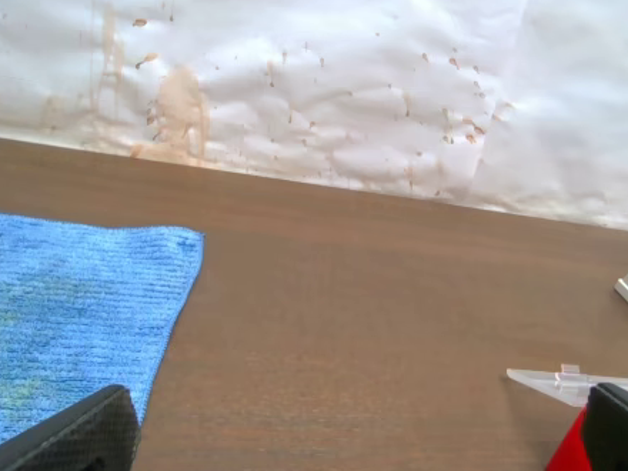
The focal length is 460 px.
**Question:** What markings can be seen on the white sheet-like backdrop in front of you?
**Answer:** It has brown stains, drips and small splatters on it.

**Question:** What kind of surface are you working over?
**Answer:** You are working over a flat, brown, wood-like surface.

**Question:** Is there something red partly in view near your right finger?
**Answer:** Yes, there is.

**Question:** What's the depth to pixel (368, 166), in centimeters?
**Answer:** 62.3 cm.

